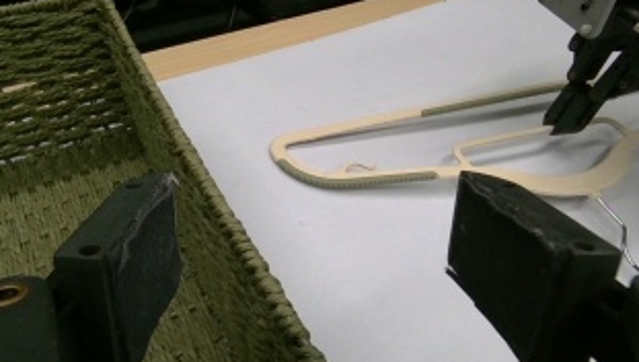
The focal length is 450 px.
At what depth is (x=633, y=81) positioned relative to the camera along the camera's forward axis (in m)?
0.33

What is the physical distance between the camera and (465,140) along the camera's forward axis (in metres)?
0.39

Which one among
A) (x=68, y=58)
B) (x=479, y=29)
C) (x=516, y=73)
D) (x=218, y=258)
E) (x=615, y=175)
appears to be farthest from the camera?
(x=479, y=29)

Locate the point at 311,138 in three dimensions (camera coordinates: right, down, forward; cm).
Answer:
(-0.8, -3.5, 38.2)

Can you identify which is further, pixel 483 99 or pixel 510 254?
pixel 483 99

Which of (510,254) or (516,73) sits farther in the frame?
(516,73)

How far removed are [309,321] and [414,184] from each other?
0.14m

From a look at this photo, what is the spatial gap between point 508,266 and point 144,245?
6.9 centimetres

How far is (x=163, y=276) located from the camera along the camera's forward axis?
0.297 feet

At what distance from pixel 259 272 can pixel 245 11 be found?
118.4 cm

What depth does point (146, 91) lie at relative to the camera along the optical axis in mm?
221

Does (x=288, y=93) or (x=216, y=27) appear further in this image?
(x=216, y=27)

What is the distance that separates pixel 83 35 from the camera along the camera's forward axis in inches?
12.09

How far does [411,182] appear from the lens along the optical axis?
1.160ft

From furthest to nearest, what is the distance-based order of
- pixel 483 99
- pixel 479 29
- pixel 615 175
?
pixel 479 29, pixel 483 99, pixel 615 175

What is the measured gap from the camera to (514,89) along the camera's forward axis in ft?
1.46

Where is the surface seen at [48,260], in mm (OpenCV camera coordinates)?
(-175, 51, 272)

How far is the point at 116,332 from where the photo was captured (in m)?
0.07

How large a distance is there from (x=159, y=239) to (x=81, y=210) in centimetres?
25.7

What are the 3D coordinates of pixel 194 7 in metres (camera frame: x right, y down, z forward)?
(-0.569, -0.783, 2.017)

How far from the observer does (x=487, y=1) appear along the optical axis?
0.61m

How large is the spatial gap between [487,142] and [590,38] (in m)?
0.12

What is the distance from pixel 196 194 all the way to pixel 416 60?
0.37 meters
